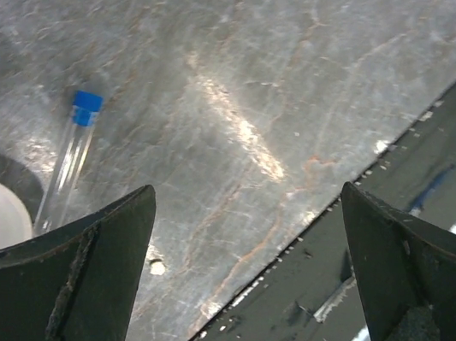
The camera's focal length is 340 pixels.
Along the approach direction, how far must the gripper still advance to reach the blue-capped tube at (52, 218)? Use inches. 0.3
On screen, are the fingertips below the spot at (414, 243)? no
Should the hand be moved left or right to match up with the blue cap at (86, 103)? left
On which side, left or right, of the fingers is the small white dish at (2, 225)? left
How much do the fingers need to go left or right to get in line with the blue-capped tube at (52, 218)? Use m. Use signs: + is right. -0.109
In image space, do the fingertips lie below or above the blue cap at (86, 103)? below
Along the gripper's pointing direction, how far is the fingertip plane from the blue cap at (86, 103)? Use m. 0.049
